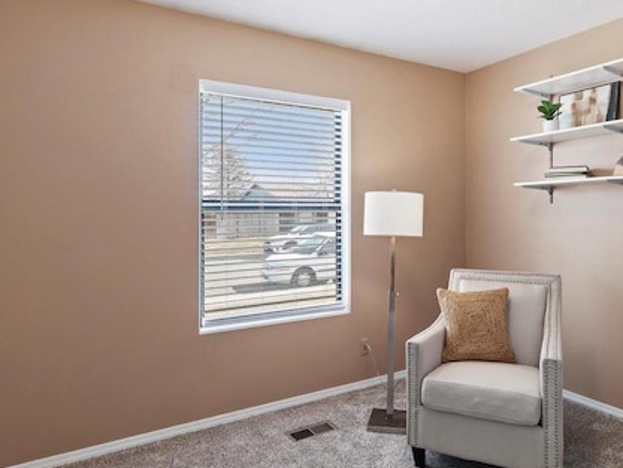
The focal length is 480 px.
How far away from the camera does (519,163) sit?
3.52m

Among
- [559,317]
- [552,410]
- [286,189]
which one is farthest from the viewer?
[286,189]

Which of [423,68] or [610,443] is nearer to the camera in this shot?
[610,443]

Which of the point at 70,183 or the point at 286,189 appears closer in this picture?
the point at 70,183

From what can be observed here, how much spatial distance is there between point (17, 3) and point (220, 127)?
3.72ft

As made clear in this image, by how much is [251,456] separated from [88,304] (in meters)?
1.19

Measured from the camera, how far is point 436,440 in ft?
7.60

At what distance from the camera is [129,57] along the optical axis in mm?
2824

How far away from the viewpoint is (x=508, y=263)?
3.64 meters

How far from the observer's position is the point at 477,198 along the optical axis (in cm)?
390

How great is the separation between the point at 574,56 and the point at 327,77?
1693mm

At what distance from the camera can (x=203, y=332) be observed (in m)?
3.05

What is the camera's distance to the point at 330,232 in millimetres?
3545

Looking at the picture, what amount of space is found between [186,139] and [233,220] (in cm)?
57

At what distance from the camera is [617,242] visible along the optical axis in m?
2.86

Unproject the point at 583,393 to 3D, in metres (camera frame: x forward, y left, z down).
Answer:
(3.09, -1.85, 1.09)

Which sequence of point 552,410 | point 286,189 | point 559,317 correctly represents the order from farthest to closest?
point 286,189, point 559,317, point 552,410

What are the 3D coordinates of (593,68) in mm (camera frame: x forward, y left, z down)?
(2706, -1689, -994)

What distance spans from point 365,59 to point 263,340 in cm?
213

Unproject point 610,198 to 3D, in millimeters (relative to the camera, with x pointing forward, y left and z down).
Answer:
(2905, -1925, -231)

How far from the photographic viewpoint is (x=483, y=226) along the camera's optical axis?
3.86 metres

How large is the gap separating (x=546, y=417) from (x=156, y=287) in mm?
2164
